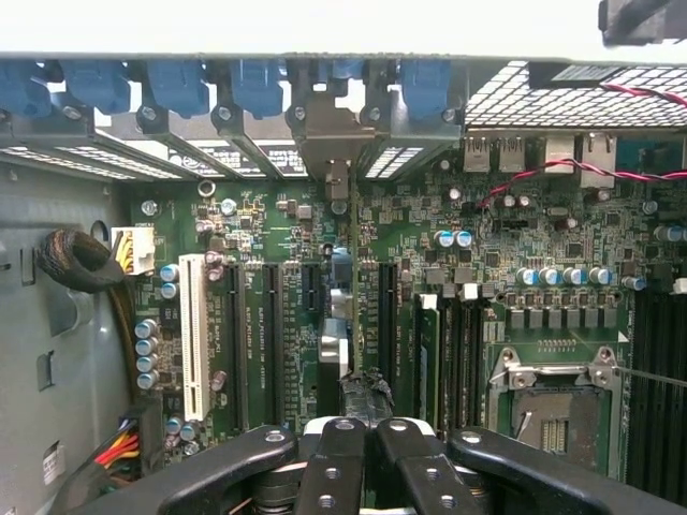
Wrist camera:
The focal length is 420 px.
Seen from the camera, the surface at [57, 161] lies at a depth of 15.2 cm.
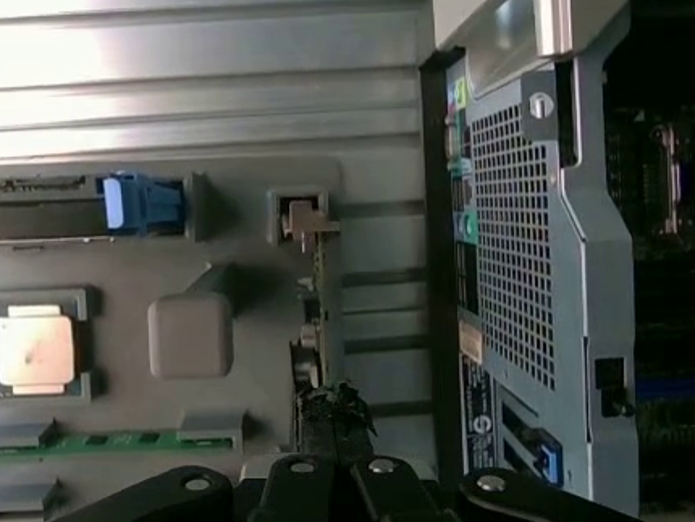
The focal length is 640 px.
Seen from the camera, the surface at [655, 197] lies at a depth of 37.2 cm.
